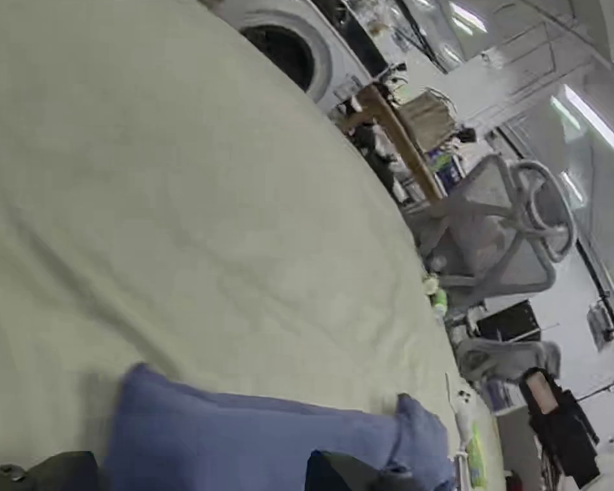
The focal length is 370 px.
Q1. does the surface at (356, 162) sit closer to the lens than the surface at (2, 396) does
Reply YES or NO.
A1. NO

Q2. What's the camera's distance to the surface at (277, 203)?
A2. It's 37.1 cm away.

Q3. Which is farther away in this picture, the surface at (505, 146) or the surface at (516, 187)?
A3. It's the surface at (505, 146).

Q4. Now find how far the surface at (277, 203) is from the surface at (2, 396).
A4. Around 30.8 cm, point to point.

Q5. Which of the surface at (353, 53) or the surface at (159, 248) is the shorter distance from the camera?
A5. The surface at (159, 248) is closer to the camera.

